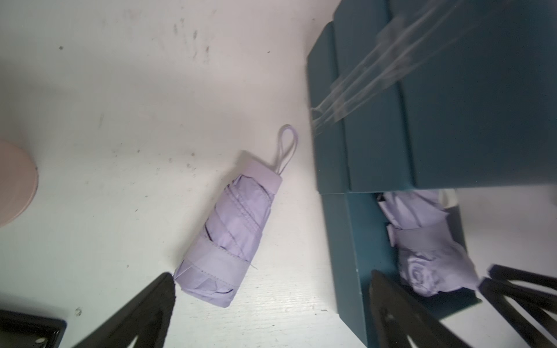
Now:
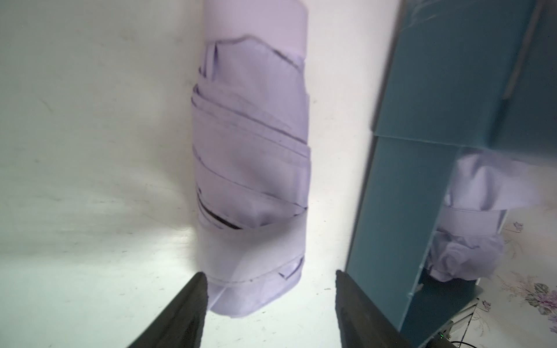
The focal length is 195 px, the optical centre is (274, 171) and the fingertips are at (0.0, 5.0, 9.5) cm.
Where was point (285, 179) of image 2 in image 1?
[242, 234]
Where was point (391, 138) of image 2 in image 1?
[325, 194]
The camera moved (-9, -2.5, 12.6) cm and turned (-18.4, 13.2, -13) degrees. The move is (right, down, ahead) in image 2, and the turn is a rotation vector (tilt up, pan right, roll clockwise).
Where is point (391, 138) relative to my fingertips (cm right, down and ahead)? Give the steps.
Match in image 1: (325, 194)
Lens distortion: small
With the camera's turn undone = (325, 194) rotated by (18.4, -13.2, 13) degrees = (280, 137)
Parallax in x = 280 − 391 = -111 px
Pixels from centre = 280 − 274 = 6 px
Depth = (focal length × move right − pixels from centre × move ahead) ÷ parallax = (195 × (-9) − 6 × 12.6) ÷ (-111) = (-1755 − 75.6) ÷ (-111) = -1830.6 ÷ (-111) = 16.5 cm
Right of the camera = (x − centre x) × depth ÷ focal length = (391 − 274) × 16.5 ÷ 195 = 9.9 cm
Down from the camera = (y − centre y) × depth ÷ focal length = (138 − 171) × 16.5 ÷ 195 = -2.8 cm
From the fingertips = (right, down, depth) − fingertips = (9.9, -2.8, 16.5) − (0.0, 5.0, 9.5) = (9.9, -7.8, 7.0) cm
Between the fingers? no
